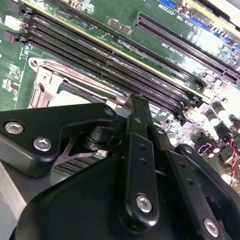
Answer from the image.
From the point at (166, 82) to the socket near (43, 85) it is 10.3cm.
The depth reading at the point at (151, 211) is 6.2cm.
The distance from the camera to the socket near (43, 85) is 16.9cm.
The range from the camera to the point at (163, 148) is 10.7cm.
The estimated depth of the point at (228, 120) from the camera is 18.0cm.
